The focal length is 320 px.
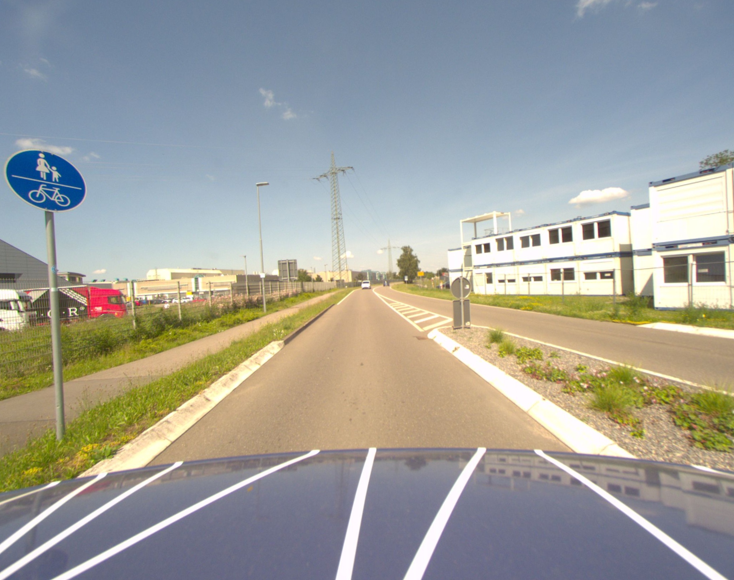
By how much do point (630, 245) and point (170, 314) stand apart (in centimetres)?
2695

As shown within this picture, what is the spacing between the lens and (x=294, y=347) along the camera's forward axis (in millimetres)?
8651

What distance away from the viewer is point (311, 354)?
7.74 m

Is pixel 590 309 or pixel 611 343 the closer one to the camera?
pixel 611 343

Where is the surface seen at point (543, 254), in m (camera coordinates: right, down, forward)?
(13.87, -2.80, 25.09)

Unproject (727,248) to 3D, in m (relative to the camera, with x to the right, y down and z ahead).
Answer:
(13.59, -1.57, 11.89)

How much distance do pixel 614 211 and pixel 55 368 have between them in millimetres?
27412

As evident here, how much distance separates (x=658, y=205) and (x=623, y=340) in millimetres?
9906

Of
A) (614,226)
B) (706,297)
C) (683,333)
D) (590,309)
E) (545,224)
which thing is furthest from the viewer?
(545,224)

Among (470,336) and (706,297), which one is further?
(706,297)

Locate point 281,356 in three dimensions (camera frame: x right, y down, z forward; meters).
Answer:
(-2.01, 1.57, 7.69)

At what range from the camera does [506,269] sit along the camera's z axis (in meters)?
28.1

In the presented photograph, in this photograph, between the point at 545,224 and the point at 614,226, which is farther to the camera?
the point at 545,224

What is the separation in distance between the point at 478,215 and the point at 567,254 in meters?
13.0

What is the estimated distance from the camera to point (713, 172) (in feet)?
39.9

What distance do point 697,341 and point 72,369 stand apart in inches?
571

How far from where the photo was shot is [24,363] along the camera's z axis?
22.6 feet

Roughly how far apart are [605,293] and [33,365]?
89.9ft

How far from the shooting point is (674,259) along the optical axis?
13.4 m

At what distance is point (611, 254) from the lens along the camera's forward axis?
2096cm

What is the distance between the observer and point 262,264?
1988 cm

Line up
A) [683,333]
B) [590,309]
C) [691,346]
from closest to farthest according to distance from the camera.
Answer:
[691,346] → [683,333] → [590,309]

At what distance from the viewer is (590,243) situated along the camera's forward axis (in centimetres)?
2204
